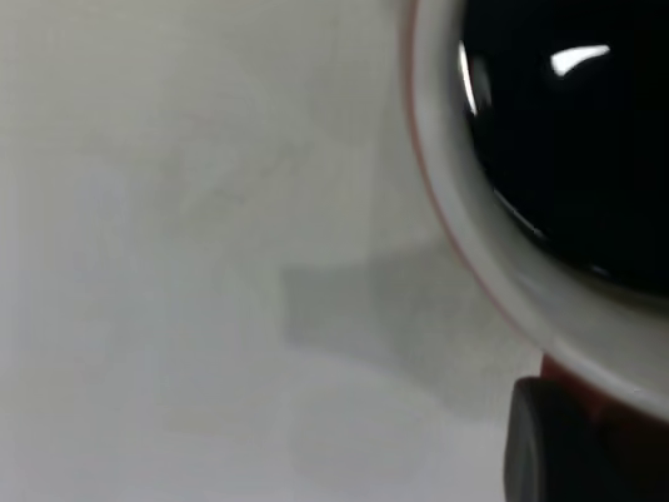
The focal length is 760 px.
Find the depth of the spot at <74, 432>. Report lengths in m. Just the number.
0.246

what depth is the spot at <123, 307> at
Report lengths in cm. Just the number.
22.6

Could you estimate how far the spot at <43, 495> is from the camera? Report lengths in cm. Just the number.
25.9

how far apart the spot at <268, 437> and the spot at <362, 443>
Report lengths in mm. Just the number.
29

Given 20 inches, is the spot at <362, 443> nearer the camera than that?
Yes.

